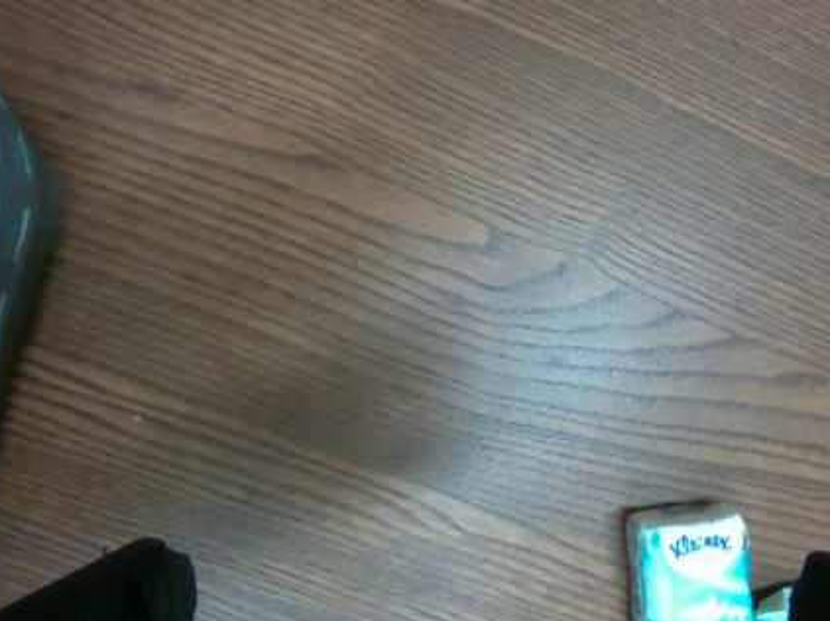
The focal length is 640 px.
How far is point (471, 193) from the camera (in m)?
0.291
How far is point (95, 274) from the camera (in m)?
0.271
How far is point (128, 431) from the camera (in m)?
0.276
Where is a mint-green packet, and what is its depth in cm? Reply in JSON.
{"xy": [687, 539], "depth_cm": 28.5}
